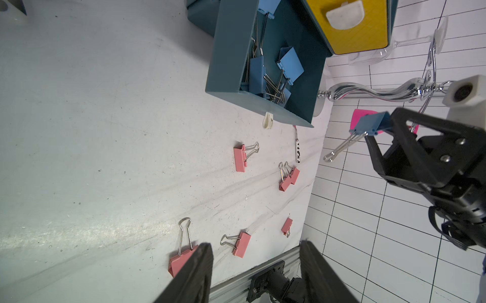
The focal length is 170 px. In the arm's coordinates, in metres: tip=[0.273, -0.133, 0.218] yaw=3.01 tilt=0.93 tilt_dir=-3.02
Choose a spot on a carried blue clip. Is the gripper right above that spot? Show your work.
Carried blue clip: pixel (372, 123)
Going straight down, the gripper lands at: (125, 168)
Offset right in the image ≈ 0.168 m
Offset up in the image ≈ 0.052 m
Image right, in the arm's axes = (cos(yaw), sin(yaw)) = (cos(3.01), sin(3.01)) = (-0.991, 0.131)
Image up, in the arm's axes = (-sin(yaw), cos(yaw)) = (-0.131, -0.991)
Move = offset right × image right + offset up × image up = 0.168 × (-0.991, 0.131) + 0.052 × (-0.131, -0.991) = (-0.173, -0.030) m
Target = tip + move = (0.273, -0.133) + (-0.173, -0.030) = (0.100, -0.163) m
Distance to move = √((-0.173)² + (-0.030)²) = 0.176 m
Lined up (within 0.02 m)? 0.176 ≥ 0.02, so no
